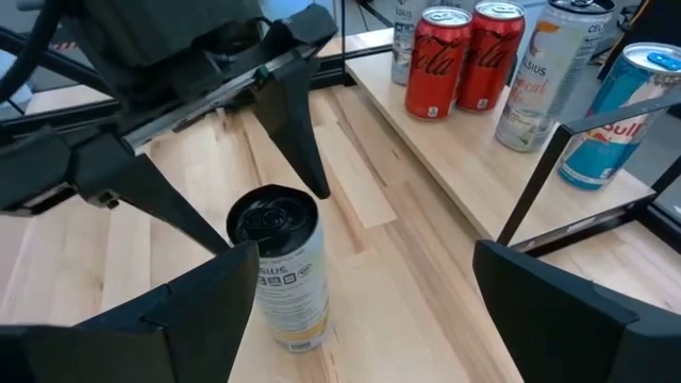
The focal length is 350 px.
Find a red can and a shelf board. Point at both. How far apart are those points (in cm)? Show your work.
Red can: at (443, 27), depth ≈ 36.5 cm
Shelf board: at (481, 171), depth ≈ 38.7 cm
Offset in the image plane ≈ 16.1 cm
Depth offset = 38.7 − 36.5 = 2.2 cm
Distance = √(offset in the image plane² + depth offset²) = √(16.1² + 2.2²) = 16.2 cm
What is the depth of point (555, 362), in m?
0.072
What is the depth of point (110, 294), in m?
0.344
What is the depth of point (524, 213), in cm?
27.6
